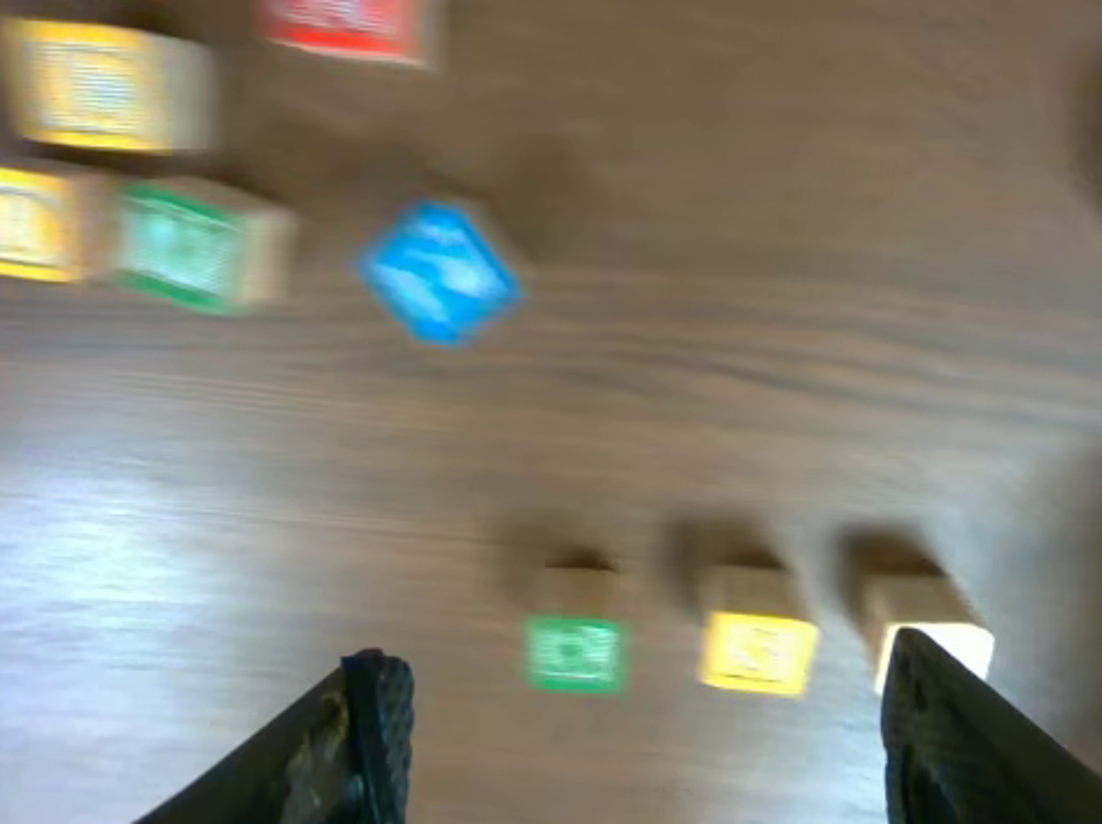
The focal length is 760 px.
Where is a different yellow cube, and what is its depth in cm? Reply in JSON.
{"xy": [110, 82], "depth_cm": 20.1}
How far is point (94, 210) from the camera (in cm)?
22.0
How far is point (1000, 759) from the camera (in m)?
0.069
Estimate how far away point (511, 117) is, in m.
0.222
